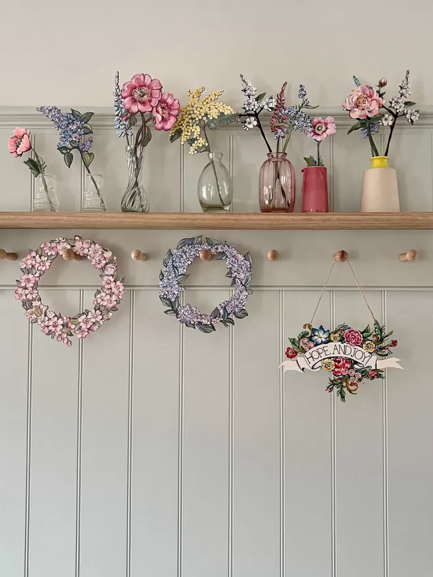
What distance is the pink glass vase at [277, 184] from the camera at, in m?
1.6 metres from the camera.
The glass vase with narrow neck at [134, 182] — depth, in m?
It's 1.6 metres away.
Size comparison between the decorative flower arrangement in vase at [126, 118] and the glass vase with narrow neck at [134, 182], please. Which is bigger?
Probably the decorative flower arrangement in vase.
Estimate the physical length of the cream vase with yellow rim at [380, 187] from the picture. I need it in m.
Approximately 0.1 metres.
